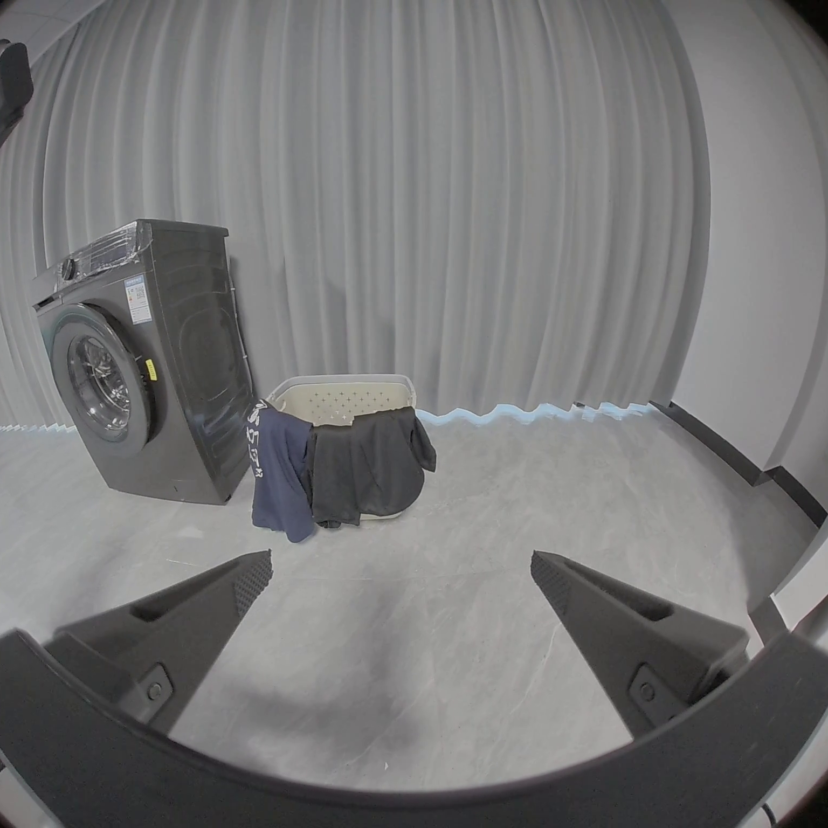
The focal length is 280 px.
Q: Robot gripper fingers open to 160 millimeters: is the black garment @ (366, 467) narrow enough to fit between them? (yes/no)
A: no
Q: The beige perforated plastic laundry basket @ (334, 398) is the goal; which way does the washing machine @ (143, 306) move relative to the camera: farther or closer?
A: farther
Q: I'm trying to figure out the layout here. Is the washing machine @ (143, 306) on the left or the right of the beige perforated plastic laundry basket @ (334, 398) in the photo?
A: left
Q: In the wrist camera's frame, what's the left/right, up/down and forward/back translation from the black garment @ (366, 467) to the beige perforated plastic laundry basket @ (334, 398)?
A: 122 millimeters to the left, 169 millimeters up, 228 millimeters forward
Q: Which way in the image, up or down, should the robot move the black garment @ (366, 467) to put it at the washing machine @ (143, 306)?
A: up
